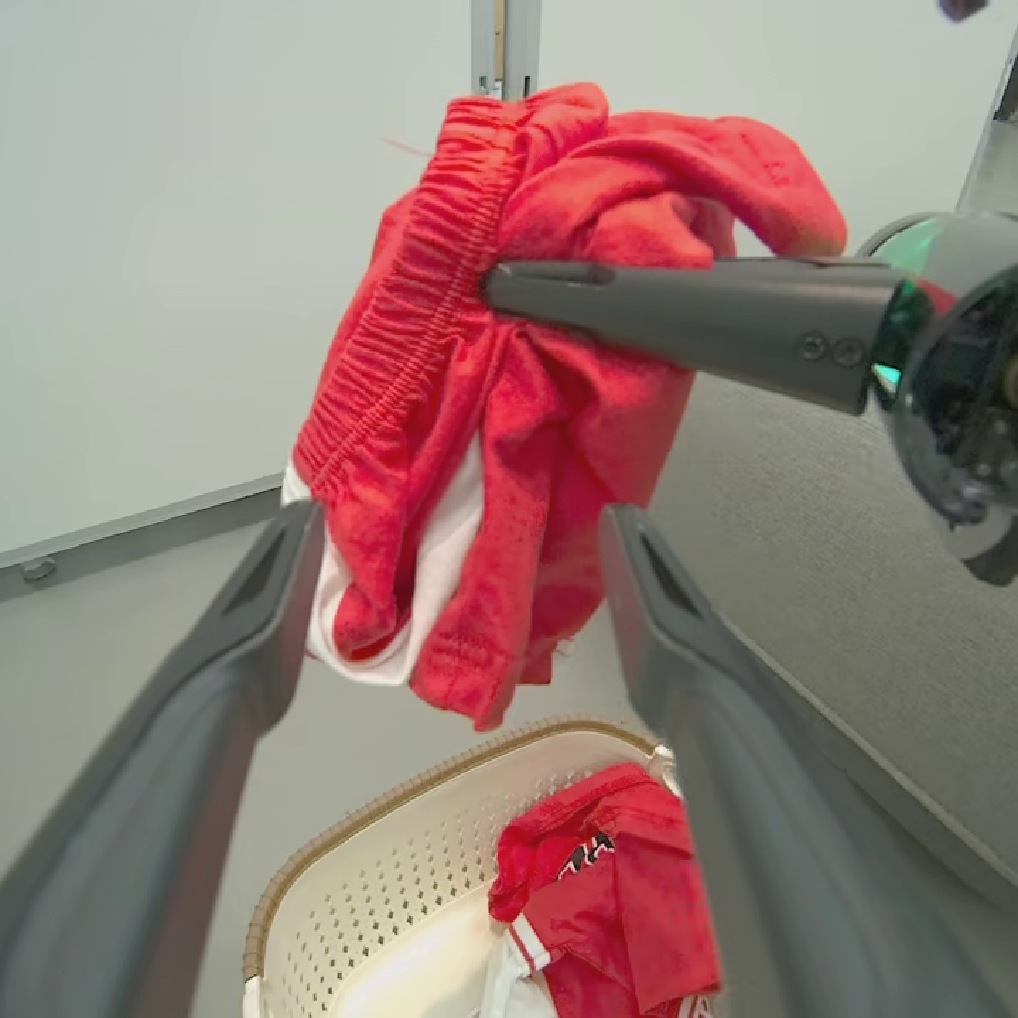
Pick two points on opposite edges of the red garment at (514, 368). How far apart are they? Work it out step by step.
Actual size ≈ 14.9 cm
Endpoints: (334, 636), (685, 117)
Size in pixels = √((685 − 334)² + (636 − 117)²) = 627 px
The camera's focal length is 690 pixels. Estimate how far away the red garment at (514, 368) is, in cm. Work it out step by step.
Depth = focal length × actual size ÷ size in pixels = 690 × 14.9 ÷ 627 = 16.4 cm
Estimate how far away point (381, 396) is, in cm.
16.3
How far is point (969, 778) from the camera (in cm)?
43.5
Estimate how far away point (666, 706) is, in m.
0.081
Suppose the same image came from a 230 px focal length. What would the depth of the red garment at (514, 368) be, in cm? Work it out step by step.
Depth = focal length × actual size ÷ size in pixels = 230 × 14.9 ÷ 627 = 5.5 cm
